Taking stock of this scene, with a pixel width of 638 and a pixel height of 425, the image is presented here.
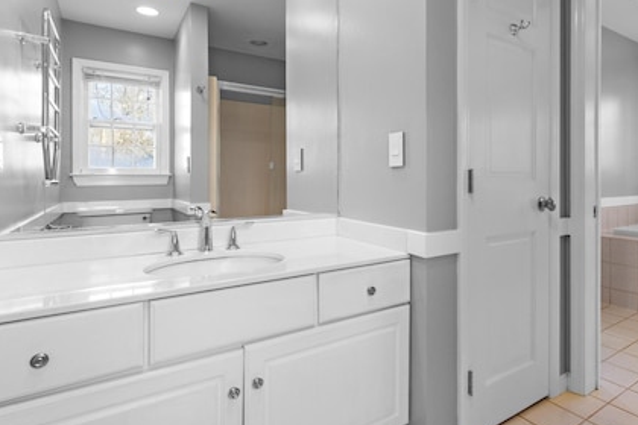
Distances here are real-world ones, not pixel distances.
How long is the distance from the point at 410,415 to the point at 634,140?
387 centimetres

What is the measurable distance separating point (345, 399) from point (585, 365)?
1285 millimetres

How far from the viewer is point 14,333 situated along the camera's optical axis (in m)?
0.98

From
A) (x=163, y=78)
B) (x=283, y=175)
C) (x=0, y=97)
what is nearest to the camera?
(x=0, y=97)

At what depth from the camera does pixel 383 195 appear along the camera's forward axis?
1.61 metres

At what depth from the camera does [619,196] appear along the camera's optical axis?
3.46 metres

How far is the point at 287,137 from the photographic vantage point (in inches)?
75.1

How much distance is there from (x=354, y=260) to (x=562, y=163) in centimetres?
123

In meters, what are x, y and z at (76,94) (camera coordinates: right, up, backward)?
(-0.80, 0.41, -1.49)

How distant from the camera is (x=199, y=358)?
1176 mm

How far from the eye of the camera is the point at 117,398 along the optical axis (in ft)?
3.55

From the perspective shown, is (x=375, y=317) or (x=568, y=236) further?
(x=568, y=236)

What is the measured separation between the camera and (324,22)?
187cm

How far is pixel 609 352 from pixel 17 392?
276 cm

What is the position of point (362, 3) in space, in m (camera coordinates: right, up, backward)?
(0.20, 0.91, -1.67)

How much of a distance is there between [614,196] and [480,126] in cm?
293

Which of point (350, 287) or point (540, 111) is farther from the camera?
point (540, 111)

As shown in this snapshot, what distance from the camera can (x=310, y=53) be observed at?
1889 mm

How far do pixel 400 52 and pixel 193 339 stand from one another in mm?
1184

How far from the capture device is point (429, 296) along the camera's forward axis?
57.0 inches

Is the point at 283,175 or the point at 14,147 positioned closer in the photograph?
the point at 14,147

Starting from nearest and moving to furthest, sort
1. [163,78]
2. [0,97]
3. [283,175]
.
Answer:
[0,97] → [163,78] → [283,175]

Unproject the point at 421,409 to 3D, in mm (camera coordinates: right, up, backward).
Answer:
(393, -725, -1480)
